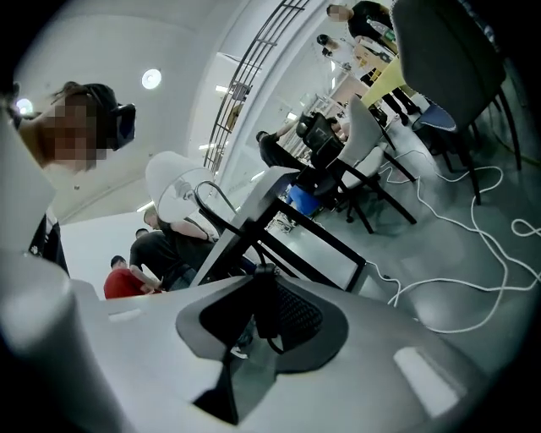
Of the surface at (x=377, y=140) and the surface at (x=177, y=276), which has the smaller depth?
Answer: the surface at (x=377, y=140)
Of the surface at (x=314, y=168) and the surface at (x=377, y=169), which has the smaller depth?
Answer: the surface at (x=377, y=169)
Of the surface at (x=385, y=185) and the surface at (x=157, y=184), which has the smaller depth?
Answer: the surface at (x=157, y=184)
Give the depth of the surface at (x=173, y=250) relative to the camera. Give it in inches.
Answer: 42.7in
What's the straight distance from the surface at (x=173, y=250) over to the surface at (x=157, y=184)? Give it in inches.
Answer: 46.2in
